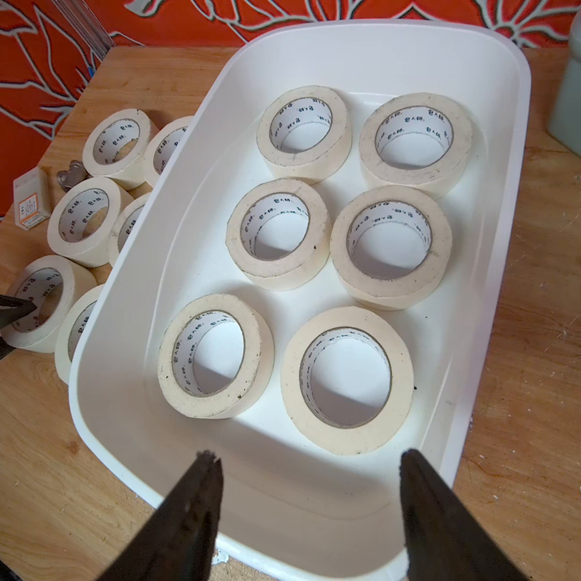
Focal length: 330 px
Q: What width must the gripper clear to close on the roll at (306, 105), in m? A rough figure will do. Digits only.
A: 0.11
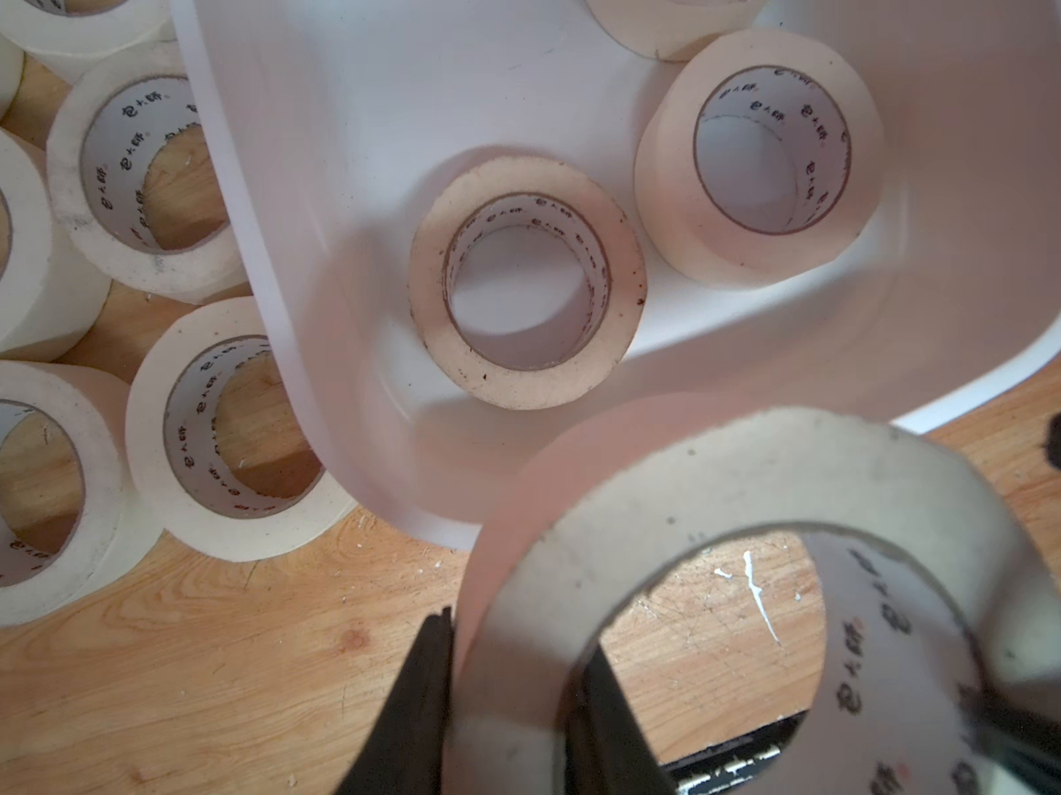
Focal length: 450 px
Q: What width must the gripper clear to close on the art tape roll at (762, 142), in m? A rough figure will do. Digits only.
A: 0.12
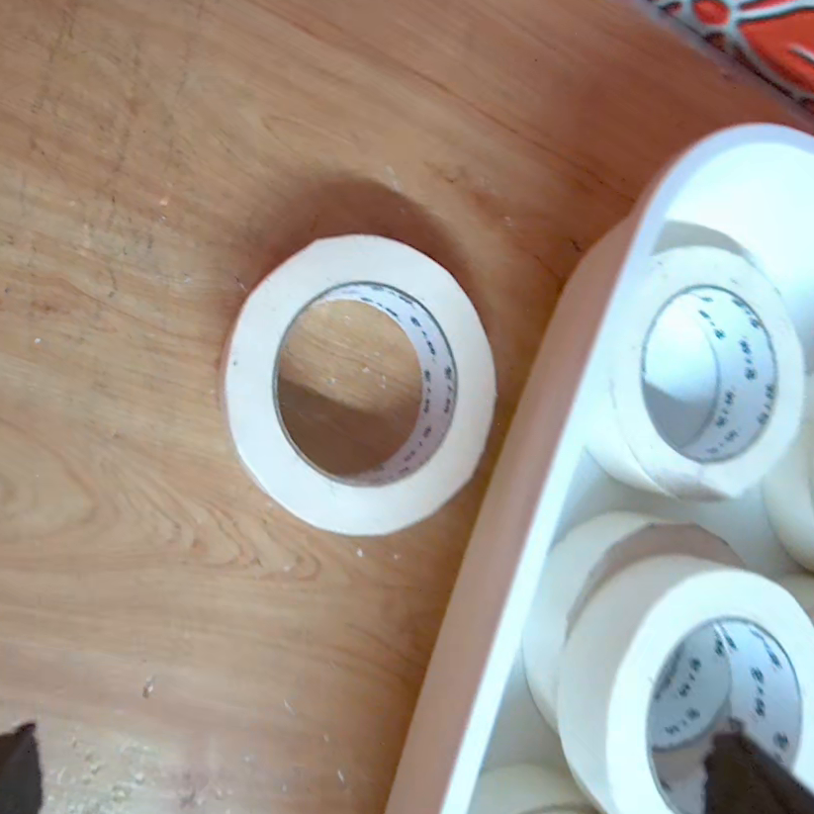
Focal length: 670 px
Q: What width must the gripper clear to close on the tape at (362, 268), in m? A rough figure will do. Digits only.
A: 0.12
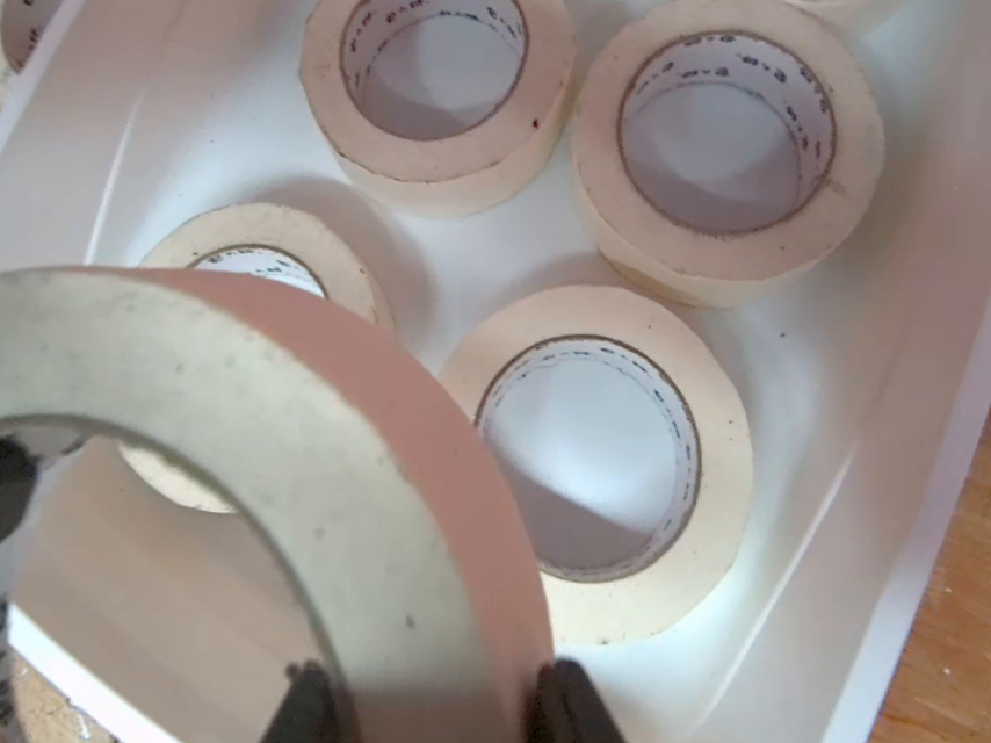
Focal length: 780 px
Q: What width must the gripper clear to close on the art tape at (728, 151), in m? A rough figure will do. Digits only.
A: 0.12
